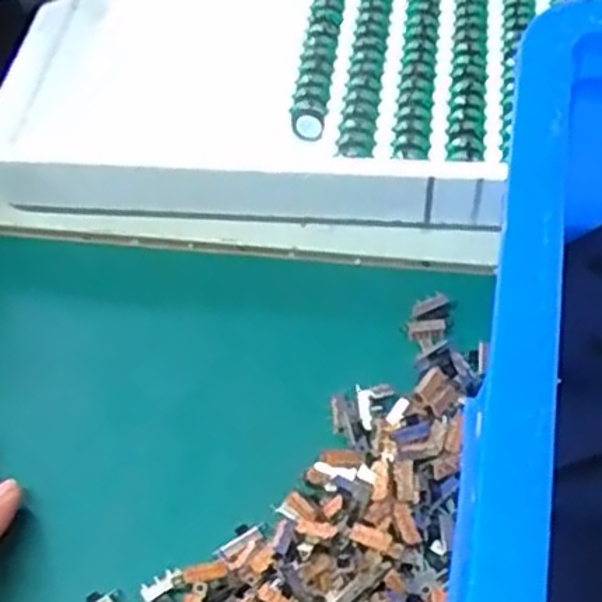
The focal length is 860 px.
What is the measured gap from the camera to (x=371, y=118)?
420 millimetres

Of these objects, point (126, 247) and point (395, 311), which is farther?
point (126, 247)

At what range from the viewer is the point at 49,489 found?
0.36m

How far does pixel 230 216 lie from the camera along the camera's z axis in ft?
1.36

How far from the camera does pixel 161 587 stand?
0.31 meters

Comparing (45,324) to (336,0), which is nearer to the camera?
(45,324)

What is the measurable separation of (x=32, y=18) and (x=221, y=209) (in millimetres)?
150

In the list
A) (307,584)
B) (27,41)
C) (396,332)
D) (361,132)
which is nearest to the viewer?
(307,584)

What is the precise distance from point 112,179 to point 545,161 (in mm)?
228

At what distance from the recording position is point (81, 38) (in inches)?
19.46

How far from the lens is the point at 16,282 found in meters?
0.42

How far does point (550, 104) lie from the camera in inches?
10.61

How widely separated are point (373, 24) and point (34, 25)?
0.17m

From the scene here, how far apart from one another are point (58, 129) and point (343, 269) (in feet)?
0.57

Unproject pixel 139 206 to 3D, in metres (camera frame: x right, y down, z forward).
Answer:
(-0.074, -0.043, 0.420)

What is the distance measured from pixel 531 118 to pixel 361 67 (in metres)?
0.19

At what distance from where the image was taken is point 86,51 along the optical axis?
49.3 centimetres

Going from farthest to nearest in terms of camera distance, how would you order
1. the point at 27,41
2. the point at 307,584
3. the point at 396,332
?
the point at 27,41 → the point at 396,332 → the point at 307,584

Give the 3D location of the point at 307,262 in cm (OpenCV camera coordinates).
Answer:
(0.4, -1.8, 41.0)

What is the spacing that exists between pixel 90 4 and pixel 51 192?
0.13 meters

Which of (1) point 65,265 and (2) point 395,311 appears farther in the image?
(1) point 65,265

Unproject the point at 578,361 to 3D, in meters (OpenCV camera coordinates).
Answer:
(0.104, 0.022, 0.312)

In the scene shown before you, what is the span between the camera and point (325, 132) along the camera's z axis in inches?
16.58
